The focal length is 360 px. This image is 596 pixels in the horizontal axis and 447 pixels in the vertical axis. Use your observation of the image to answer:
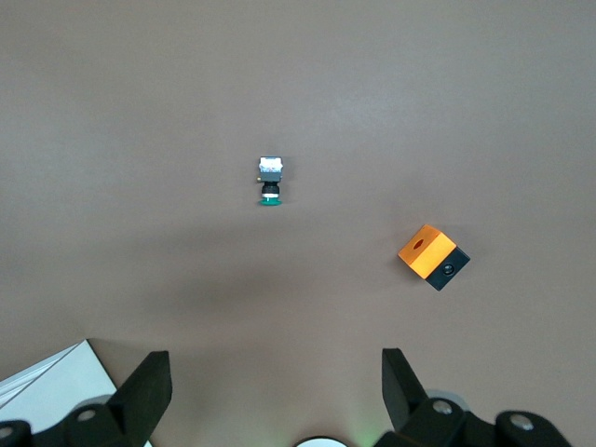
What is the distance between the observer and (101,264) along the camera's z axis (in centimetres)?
63.6

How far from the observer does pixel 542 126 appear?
58.1 centimetres

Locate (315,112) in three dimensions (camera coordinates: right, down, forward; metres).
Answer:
(0.024, -0.183, 0.583)

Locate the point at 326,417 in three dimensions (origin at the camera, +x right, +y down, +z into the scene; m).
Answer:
(0.050, 0.371, 0.689)

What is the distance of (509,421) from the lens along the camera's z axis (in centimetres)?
9.6

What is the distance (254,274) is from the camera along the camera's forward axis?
0.636 meters

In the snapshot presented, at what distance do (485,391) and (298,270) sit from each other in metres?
0.426

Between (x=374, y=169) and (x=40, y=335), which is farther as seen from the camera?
(x=40, y=335)

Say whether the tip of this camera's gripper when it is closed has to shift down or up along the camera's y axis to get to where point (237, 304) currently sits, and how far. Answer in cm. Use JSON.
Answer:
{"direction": "down", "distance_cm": 8.4}

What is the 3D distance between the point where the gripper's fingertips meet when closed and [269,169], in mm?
438

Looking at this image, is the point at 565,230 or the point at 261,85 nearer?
the point at 261,85

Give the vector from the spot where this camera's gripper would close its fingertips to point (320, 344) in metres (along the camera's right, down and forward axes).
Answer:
(0.049, 0.159, 0.496)

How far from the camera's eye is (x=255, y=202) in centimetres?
61.3

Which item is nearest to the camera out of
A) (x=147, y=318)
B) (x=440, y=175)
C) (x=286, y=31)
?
(x=286, y=31)

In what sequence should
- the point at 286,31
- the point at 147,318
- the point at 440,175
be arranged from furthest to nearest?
the point at 147,318 → the point at 440,175 → the point at 286,31

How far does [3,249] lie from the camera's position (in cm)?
63.2

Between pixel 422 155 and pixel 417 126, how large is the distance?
0.049 metres

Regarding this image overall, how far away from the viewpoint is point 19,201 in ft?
2.022

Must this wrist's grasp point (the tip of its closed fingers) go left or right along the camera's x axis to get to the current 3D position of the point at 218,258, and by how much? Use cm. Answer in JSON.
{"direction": "left", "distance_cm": 13.2}

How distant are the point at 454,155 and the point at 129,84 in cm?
54.3

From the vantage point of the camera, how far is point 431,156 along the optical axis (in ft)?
1.947

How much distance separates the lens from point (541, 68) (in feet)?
1.852

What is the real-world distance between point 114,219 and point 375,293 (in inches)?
18.72

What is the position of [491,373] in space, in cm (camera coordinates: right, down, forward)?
(35.6, 27.8, 66.6)

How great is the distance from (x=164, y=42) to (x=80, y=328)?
20.65 inches

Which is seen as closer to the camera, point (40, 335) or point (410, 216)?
point (410, 216)

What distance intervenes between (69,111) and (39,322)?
0.387 m
